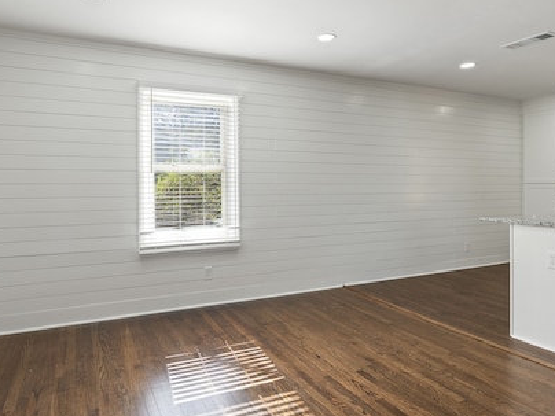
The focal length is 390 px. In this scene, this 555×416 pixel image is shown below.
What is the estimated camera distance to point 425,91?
18.3ft

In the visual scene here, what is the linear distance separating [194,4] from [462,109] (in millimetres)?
4546

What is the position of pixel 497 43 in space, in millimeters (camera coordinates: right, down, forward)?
(2167, -1631, 3839)

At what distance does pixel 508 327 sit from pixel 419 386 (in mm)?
1544

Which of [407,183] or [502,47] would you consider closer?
[502,47]

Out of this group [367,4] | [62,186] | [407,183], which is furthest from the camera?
[407,183]

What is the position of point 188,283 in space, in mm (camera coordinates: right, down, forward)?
(-940, 789, 4145)

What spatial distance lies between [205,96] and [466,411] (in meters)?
3.49

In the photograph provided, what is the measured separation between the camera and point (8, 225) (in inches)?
133

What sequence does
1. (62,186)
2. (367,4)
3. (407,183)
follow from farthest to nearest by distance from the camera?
1. (407,183)
2. (62,186)
3. (367,4)

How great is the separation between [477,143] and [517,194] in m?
1.29

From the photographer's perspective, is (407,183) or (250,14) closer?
(250,14)

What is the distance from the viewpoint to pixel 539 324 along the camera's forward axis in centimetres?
319

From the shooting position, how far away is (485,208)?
624cm

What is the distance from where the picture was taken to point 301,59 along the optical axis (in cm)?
428

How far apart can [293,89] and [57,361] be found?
11.7 ft

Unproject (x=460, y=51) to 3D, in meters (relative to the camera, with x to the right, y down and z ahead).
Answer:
(1.92, -1.65, 4.08)

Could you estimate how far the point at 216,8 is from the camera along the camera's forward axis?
9.82ft

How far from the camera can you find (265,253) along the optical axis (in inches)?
178

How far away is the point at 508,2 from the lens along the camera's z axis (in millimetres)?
2953

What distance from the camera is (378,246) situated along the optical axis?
209 inches

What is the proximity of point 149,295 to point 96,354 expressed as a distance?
99 cm

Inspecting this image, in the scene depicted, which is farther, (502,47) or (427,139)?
(427,139)
